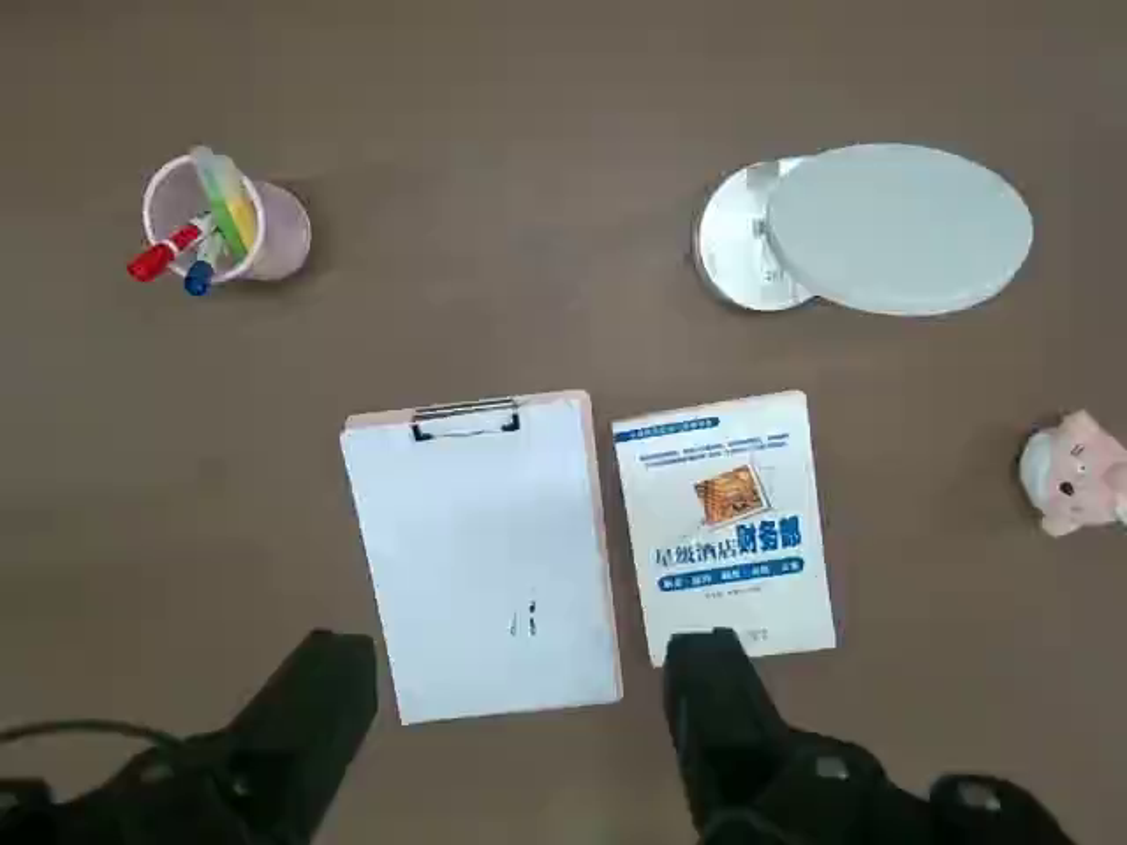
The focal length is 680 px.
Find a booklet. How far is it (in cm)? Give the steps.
Pixel: (726, 527)
Opposite edges: (631, 545), (819, 518)
Span in the image = sqrt((819 - 631)**2 + (545 - 518)**2) = 190 px
Physical span ~ 16.9 cm
Distance from the camera = focal length * physical span / span in the image = 680 * 16.9 / 190 = 60.5 cm
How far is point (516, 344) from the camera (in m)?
0.599
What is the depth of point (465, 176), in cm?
57.3
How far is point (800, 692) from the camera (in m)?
0.657
